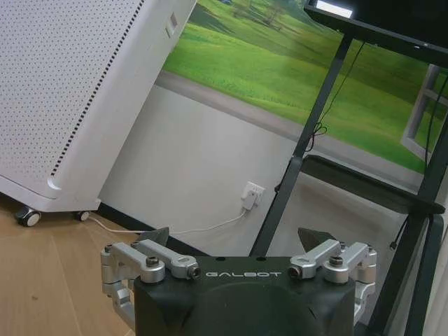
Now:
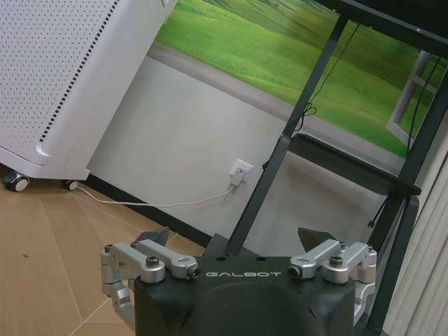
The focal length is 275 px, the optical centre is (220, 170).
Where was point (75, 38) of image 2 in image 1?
[85, 73]
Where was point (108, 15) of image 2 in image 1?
[116, 50]
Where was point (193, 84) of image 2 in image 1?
[201, 109]
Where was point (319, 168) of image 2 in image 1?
[333, 187]
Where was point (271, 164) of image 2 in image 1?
[284, 186]
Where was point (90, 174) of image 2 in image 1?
[102, 203]
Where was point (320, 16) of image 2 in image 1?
[324, 36]
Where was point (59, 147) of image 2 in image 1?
[70, 179]
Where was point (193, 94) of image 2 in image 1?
[201, 119]
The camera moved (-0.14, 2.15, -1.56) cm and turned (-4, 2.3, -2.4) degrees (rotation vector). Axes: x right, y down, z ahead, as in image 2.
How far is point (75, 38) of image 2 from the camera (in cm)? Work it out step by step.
Match in image 1: (85, 73)
Lens distortion: small
Corrected for the turn = (85, 73) rotated by (4, -2.3, 2.4) degrees = (72, 42)
Parallax in y = 42 - 38 = 4 px, too small to triangulate
Depth ~ 81.6 cm
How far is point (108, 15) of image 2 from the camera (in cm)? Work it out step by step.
Match in image 1: (116, 50)
Lens distortion: small
Corrected for the turn = (116, 50) rotated by (4, -2.3, 2.4) degrees = (105, 19)
Parallax in y = 19 - 15 = 4 px, too small to triangulate
Depth ~ 82.2 cm
